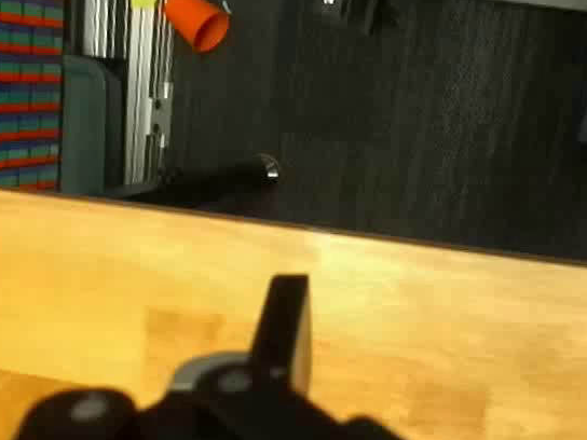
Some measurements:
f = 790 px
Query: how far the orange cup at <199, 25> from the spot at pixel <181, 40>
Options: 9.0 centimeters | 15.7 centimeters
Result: 9.0 centimeters
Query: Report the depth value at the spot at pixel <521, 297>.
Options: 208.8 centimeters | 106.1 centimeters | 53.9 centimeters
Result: 53.9 centimeters
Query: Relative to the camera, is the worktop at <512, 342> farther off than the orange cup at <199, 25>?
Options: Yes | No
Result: No
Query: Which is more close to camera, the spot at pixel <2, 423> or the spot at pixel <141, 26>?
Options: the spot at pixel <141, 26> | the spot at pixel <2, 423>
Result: the spot at pixel <2, 423>
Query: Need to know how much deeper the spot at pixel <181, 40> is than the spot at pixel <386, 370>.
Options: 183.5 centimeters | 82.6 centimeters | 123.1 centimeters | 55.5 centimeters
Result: 82.6 centimeters
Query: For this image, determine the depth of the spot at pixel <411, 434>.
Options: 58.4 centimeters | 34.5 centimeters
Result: 58.4 centimeters
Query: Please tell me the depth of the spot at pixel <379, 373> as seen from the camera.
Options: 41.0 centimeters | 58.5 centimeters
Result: 58.5 centimeters
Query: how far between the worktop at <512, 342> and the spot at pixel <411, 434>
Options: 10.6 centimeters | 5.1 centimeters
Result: 10.6 centimeters
